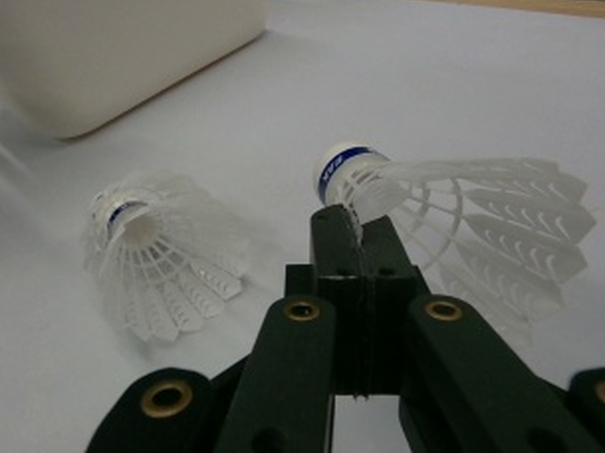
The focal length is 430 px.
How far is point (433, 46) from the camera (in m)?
0.36
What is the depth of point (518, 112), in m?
0.27
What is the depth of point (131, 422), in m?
0.05
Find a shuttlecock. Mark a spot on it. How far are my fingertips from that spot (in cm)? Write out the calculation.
Where the fingertips would meet: at (342, 239), depth ≈ 11.2 cm
Shuttlecock: at (165, 235), depth ≈ 22.3 cm
Forward = object depth - fingertip depth = 22.3 - 11.2 = 11.1 cm
Right of the fingertips ≈ -8.3 cm
Down from the fingertips ≈ 0.4 cm
Straight-line distance = √(forward² + right² + down²) = √(11.1² + (-8.3)² + 0.4²) = 13.9 cm
